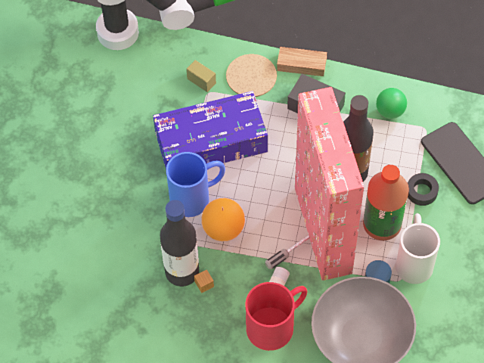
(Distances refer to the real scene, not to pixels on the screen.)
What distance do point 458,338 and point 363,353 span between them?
0.165m

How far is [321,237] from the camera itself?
2267 millimetres

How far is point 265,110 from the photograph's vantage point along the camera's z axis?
2.539 m

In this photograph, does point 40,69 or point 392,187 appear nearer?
point 392,187

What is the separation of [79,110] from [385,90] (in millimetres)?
566

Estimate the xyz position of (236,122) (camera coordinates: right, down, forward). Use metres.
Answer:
(-0.010, -0.106, 2.456)

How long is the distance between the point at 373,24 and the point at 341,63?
1.175 m

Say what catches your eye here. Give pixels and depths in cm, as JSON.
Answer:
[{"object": "ball", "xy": [391, 103], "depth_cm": 248.2}]

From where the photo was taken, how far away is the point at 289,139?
2.508m

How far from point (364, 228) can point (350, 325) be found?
0.620 ft

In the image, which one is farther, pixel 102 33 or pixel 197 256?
pixel 102 33

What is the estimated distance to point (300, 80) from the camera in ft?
8.265

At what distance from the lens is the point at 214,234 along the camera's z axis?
2364 millimetres

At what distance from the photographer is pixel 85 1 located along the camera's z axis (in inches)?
148.99

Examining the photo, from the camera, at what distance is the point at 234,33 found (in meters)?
3.725

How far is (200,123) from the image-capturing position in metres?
2.455

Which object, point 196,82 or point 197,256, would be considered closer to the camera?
point 197,256

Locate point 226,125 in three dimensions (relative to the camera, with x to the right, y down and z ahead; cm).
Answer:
(-2.8, -9.9, 245.2)
